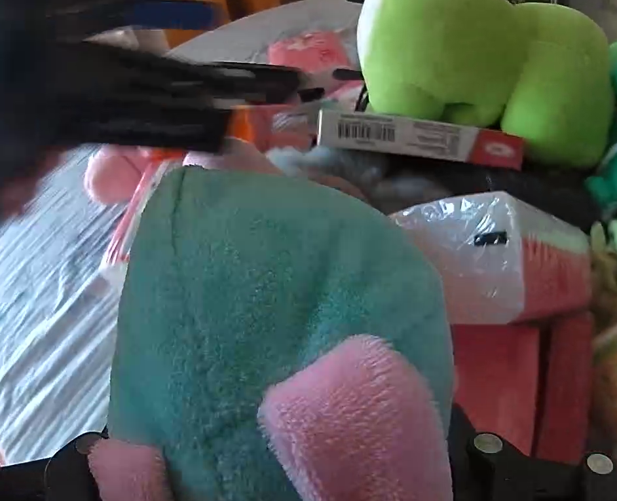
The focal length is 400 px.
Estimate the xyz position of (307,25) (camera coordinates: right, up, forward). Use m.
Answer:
(0.002, 0.376, 0.600)

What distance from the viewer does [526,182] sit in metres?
0.237

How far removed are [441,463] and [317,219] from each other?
5.6cm

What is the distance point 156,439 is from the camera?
7.4cm

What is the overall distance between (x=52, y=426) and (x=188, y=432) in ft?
0.862

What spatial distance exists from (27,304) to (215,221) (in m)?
0.347

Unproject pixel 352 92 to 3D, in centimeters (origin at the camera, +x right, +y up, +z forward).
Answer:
(4.2, 14.9, 35.8)

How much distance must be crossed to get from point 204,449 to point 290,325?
3.0 centimetres

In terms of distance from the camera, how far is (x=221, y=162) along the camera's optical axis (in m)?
0.136

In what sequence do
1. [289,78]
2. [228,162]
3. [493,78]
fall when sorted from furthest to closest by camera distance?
[493,78] > [289,78] > [228,162]

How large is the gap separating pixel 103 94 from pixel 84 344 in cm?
25.1

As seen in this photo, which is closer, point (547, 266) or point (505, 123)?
point (547, 266)

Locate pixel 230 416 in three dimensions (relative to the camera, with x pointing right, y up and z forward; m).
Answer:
(-0.015, -0.032, 0.072)

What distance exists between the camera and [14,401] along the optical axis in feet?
0.848

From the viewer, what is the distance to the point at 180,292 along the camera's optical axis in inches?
3.19

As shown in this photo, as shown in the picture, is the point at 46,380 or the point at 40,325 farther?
the point at 40,325

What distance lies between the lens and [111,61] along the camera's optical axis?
0.350 ft

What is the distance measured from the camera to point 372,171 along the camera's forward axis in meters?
0.247

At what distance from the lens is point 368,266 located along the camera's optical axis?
0.084m

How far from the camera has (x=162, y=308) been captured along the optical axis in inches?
3.19

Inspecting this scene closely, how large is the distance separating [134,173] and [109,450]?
1.003 ft

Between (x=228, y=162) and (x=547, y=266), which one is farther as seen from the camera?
(x=547, y=266)

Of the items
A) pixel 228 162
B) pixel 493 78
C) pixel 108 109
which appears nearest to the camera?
pixel 108 109
